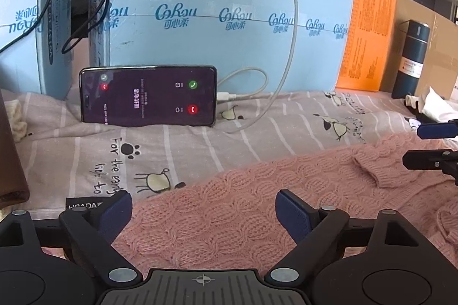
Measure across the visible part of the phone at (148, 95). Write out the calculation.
Physical size: about 16.4 cm
Edge pixels: (79, 97), (216, 95)
Apparent size = sqrt((216 - 79)^2 + (97 - 95)^2) = 137 px
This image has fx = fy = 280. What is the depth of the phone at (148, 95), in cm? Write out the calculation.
Distance = focal length * physical size / apparent size = 280 * 16.4 / 137 = 33.5 cm
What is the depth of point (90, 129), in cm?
28.6
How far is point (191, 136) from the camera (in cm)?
30.9
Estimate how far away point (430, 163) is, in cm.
18.9
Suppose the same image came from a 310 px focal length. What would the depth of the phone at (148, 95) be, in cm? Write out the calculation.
Distance = focal length * physical size / apparent size = 310 * 16.4 / 137 = 37.1 cm
